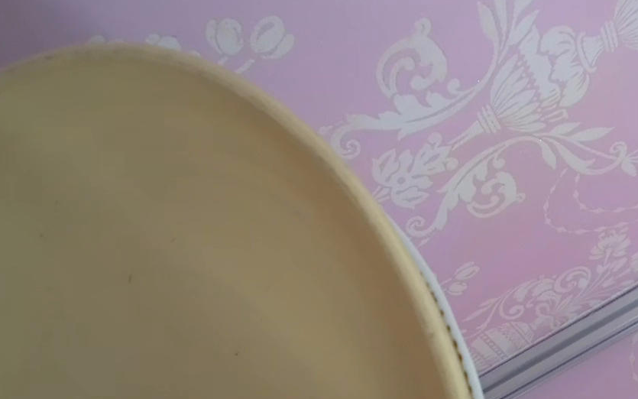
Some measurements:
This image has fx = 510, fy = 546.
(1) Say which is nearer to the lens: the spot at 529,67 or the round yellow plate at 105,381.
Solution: The round yellow plate at 105,381.
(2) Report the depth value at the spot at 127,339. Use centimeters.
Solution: 14.7 centimetres.
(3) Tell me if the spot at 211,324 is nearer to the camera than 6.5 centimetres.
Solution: No.
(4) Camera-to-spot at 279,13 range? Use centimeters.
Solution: 32.1 centimetres.
